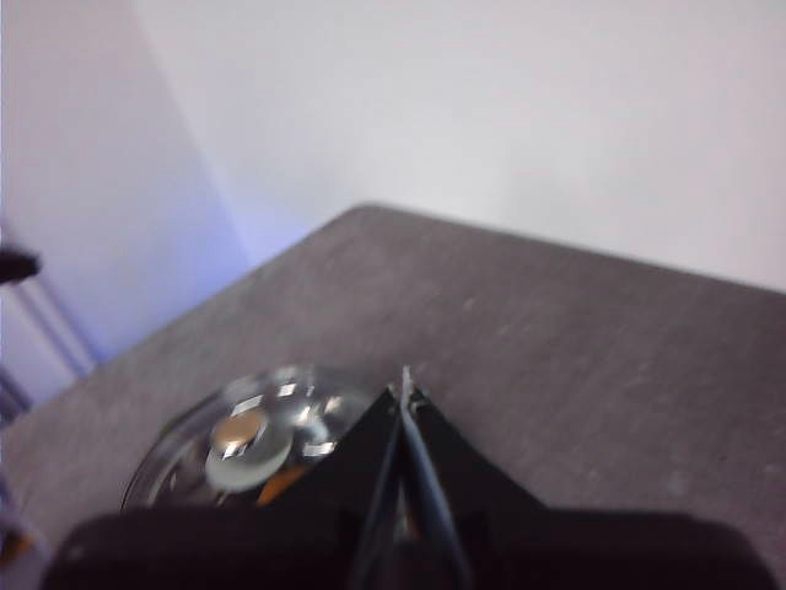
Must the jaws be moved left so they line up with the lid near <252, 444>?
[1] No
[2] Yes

2

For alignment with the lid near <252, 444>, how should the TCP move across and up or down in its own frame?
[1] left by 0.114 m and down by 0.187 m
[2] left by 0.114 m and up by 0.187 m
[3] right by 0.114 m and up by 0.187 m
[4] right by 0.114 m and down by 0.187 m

1

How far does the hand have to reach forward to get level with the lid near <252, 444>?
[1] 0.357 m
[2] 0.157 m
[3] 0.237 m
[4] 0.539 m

3

